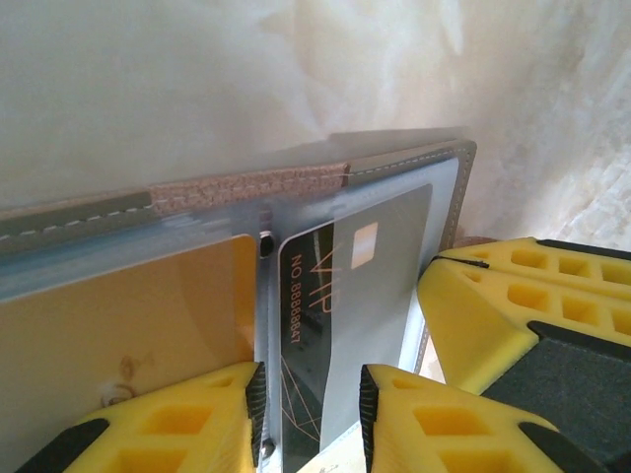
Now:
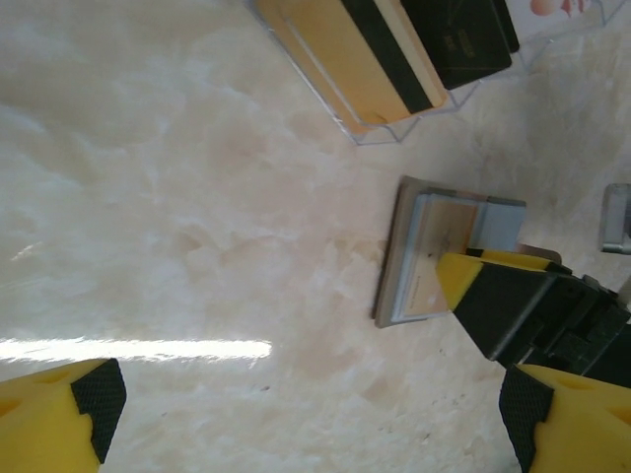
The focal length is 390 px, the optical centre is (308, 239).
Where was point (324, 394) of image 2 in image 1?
out of view
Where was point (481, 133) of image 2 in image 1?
out of view
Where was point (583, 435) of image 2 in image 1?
on the gripper
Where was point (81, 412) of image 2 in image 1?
on the gripper
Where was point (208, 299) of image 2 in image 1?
out of view
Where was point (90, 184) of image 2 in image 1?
out of view
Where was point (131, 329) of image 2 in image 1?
out of view
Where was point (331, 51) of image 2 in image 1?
out of view
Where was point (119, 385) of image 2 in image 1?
on the gripper
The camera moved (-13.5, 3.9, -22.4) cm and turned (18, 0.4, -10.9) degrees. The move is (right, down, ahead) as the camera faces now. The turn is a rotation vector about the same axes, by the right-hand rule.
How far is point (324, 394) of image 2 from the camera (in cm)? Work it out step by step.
Same point in image 1: out of view, so can't triangulate
Depth by eye ≈ 27.4 cm
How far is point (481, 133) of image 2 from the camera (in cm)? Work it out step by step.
Same point in image 1: out of view, so can't triangulate
Depth by eye ≈ 29.4 cm
